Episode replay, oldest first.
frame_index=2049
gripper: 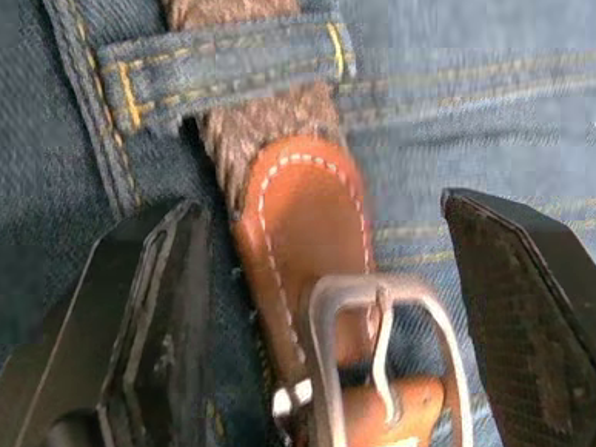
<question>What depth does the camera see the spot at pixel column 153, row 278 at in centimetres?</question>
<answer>7.6 cm.</answer>
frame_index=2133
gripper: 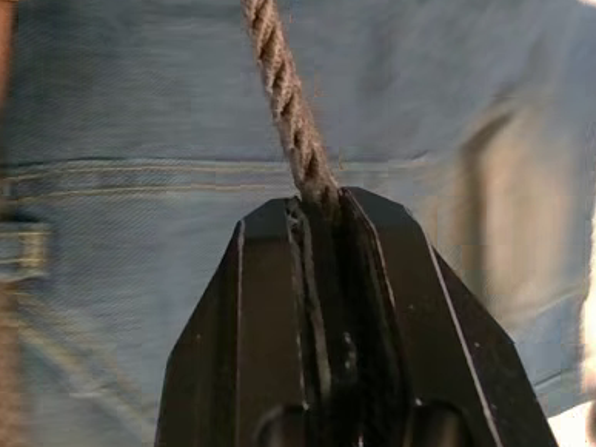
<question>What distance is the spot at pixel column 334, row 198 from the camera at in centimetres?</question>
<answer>8.8 cm.</answer>
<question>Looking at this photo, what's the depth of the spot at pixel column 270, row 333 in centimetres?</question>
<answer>6.3 cm.</answer>
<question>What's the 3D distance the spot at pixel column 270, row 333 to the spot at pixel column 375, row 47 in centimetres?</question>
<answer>20.6 cm.</answer>
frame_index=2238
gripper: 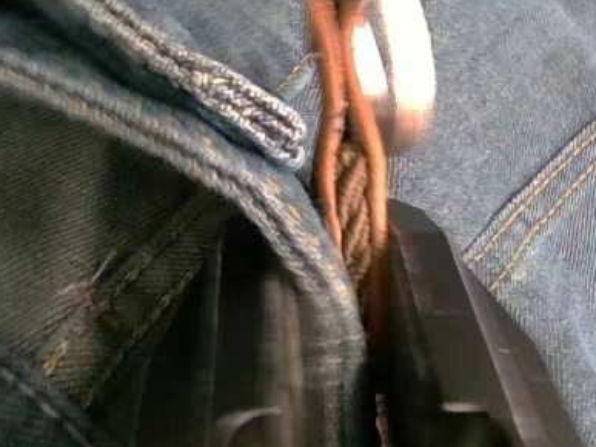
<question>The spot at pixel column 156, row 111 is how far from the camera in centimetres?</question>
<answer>7.3 cm.</answer>
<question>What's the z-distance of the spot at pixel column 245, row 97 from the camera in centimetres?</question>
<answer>7.3 cm.</answer>
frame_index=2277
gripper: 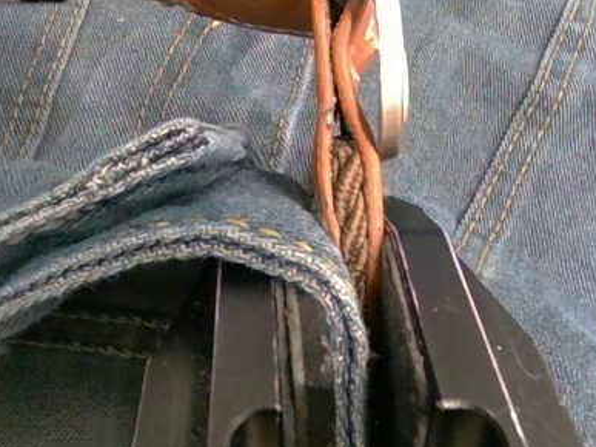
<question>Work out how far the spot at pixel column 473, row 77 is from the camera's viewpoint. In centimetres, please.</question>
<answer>18.1 cm.</answer>
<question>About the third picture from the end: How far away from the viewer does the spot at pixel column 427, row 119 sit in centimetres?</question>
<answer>27.7 cm.</answer>
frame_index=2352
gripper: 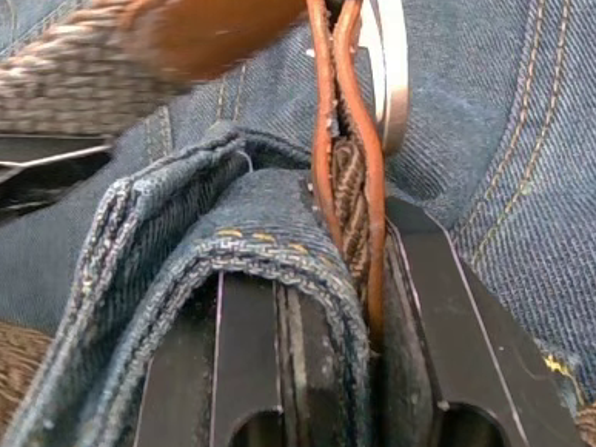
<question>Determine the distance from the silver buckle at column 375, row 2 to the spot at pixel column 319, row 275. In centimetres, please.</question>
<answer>4.0 cm.</answer>
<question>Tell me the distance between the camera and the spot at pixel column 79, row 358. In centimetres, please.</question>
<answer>7.8 cm.</answer>
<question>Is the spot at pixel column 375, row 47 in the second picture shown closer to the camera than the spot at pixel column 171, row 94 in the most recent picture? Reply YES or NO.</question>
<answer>NO.</answer>
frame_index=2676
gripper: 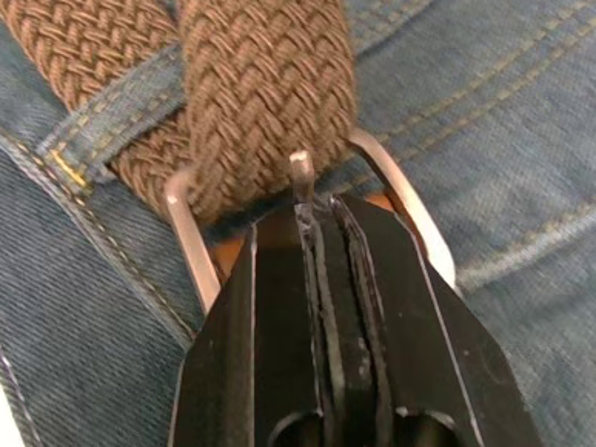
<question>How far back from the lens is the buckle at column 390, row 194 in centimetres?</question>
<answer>9.2 cm.</answer>
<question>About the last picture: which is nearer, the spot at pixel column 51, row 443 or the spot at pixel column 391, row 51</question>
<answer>The spot at pixel column 51, row 443.</answer>
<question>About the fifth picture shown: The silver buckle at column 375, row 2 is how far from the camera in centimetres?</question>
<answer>8.2 cm.</answer>
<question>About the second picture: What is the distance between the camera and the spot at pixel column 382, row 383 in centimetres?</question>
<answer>6.4 cm.</answer>
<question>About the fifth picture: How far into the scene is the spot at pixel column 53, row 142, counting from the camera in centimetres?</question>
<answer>11.2 cm.</answer>
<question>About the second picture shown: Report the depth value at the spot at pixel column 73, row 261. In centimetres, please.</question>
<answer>16.9 cm.</answer>
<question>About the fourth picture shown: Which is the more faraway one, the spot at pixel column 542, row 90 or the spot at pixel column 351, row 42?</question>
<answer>The spot at pixel column 542, row 90.</answer>
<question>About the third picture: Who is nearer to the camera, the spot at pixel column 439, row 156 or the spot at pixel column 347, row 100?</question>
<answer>The spot at pixel column 347, row 100.</answer>
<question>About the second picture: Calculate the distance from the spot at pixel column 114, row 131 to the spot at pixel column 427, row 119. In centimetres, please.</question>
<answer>15.5 cm.</answer>
